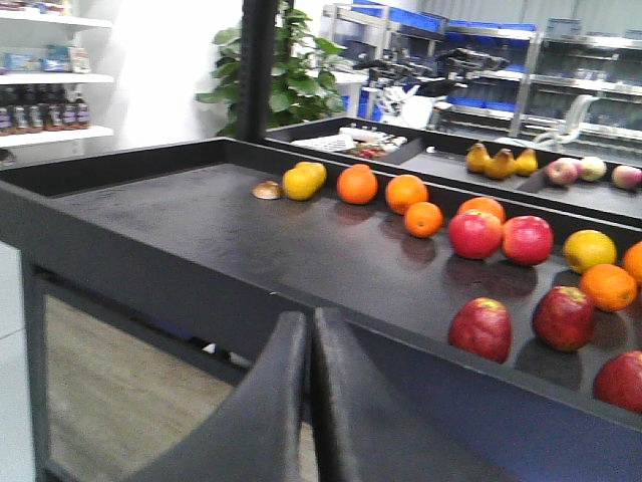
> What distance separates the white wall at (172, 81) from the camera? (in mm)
That's 2842 millimetres.
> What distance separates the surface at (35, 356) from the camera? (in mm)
That's 1008 millimetres.
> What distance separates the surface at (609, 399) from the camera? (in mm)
That's 521 millimetres.
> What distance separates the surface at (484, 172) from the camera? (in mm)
That's 1624 millimetres.
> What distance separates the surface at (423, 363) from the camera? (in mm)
That's 511 millimetres.
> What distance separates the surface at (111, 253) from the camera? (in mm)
That's 716 millimetres.
